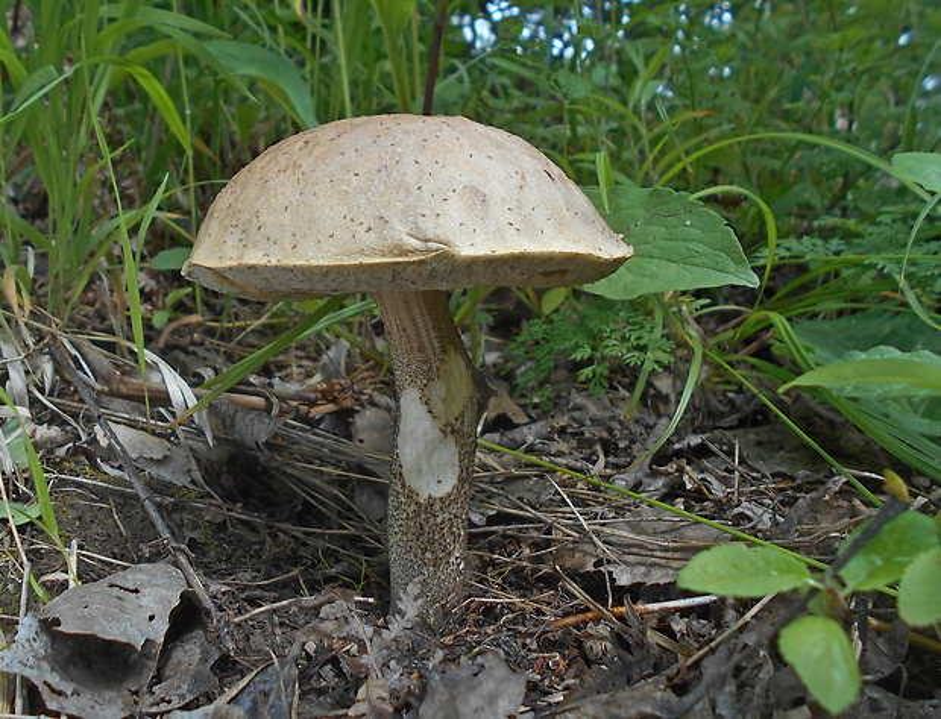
1. Tell me which of the mushroom @ (407, 261) and the dry stick @ (134, 480) is more distant from the lens.
the dry stick
2. Compare the depth of the spot at (119, 601) and the green leaf @ (670, 244); which is closer to the camera?
the spot at (119, 601)
3. What distance is the mushroom stem @ (430, 449) from the camera at? I need it in mm. A rough figure will do.
227 mm
4. Relative to the spot at (659, 261), how far back does the spot at (720, 414) sit? I need it in mm. A rough figure will do.
74 mm
5. Estimate the camera's range to the spot at (252, 430). I need it in mm. A rough figure will do.
274 mm
